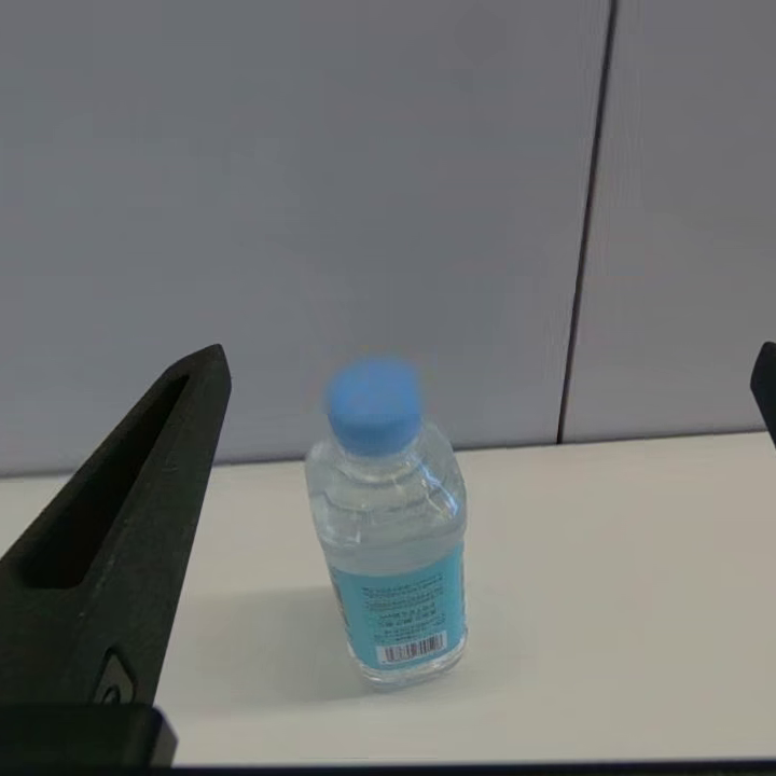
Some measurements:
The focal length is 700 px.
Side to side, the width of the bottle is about 5.6 cm.
